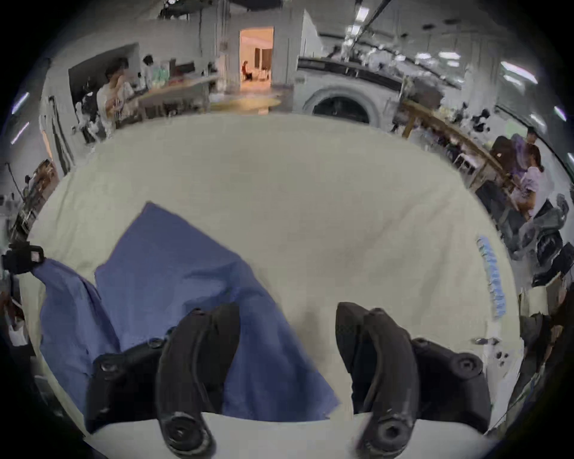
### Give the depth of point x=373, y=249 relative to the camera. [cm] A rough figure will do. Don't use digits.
twenty centimetres

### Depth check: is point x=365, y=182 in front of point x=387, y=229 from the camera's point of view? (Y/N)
N

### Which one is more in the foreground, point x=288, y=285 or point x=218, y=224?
point x=288, y=285

